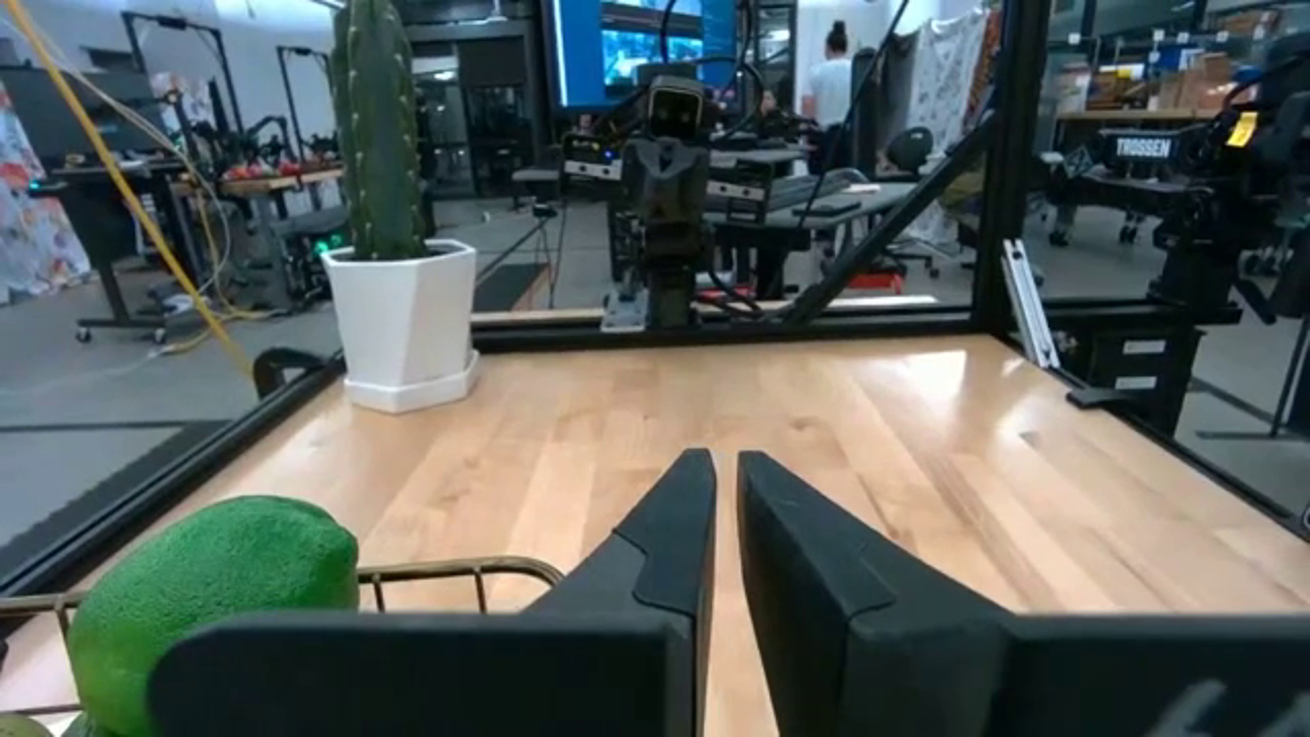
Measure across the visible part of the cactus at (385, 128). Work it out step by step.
Real span ~ 6.1 cm
Edge pixels: (340, 133), (416, 126)
Span in pixels = sqrt((416 - 340)**2 + (133 - 126)**2) = 76 px
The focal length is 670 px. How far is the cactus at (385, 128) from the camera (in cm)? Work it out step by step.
Distance = focal length * real span / span in pixels = 670 * 6.1 / 76 = 53.8 cm
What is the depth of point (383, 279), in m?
0.570
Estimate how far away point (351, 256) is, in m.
0.636
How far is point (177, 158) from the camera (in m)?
4.265
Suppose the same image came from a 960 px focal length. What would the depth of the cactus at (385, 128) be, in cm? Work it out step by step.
Distance = focal length * real span / span in pixels = 960 * 6.1 / 76 = 77.1 cm
